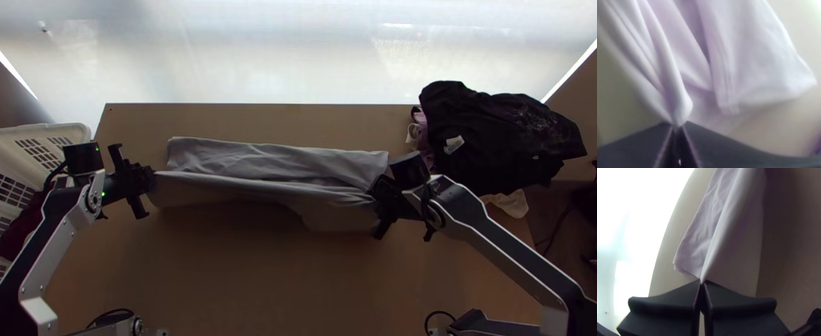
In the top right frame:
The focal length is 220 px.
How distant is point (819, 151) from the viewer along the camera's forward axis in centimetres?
26.6

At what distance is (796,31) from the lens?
30.5cm

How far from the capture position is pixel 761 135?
0.817 ft

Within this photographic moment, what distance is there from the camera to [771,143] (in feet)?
0.829

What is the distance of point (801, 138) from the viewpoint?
271mm

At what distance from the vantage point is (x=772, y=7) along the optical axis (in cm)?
29.6

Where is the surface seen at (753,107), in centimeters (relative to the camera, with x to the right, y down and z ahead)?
(5.0, 2.7, 24.1)

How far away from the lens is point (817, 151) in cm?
26.9

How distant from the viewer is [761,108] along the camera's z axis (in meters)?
0.250

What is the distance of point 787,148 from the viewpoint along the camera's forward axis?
260mm

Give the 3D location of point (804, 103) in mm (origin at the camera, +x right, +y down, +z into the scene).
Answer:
(134, 29, 284)
